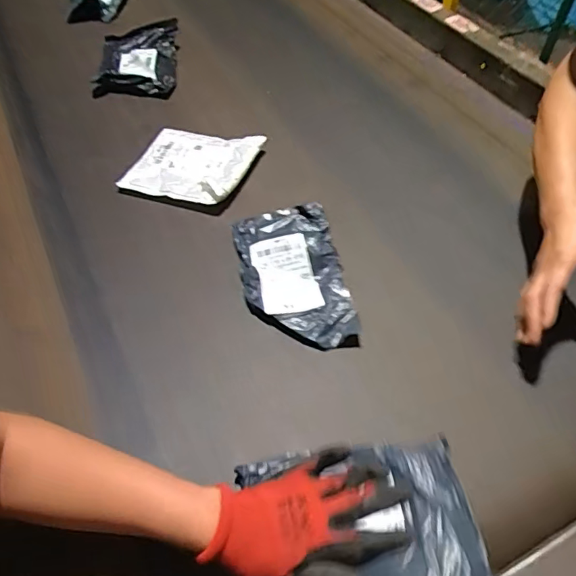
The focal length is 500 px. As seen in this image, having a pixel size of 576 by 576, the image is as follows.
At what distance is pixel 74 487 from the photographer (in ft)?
1.359

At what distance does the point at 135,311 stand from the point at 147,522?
0.351 metres

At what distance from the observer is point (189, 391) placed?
0.645 m

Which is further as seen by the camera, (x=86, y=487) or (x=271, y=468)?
(x=271, y=468)

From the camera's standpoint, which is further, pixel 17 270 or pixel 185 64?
pixel 185 64

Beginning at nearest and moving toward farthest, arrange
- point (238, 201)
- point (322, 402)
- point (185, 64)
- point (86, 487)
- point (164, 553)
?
point (86, 487) → point (164, 553) → point (322, 402) → point (238, 201) → point (185, 64)

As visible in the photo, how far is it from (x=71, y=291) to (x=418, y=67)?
85.1 cm

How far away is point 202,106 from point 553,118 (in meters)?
0.696

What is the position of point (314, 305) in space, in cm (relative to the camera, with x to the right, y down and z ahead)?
(3.3, 2.3, 63.7)

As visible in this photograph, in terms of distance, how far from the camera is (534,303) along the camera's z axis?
56.4 centimetres

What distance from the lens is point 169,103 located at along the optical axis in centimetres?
89.3

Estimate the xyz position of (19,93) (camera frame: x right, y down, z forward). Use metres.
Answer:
(-0.485, -0.350, 0.906)

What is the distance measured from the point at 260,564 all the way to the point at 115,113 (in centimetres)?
78.7

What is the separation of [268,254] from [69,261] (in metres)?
0.267

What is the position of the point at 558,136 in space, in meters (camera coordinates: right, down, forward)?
(0.346, -0.193, 0.643)

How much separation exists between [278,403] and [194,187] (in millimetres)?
350

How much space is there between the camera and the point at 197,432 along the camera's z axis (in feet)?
2.058

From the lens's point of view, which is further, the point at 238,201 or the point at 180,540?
the point at 238,201

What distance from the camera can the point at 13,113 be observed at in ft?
2.933

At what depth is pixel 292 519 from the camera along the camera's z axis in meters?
0.448

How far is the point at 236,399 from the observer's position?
635mm

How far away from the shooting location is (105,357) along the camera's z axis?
658 millimetres

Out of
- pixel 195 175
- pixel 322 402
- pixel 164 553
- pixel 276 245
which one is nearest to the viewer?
pixel 164 553
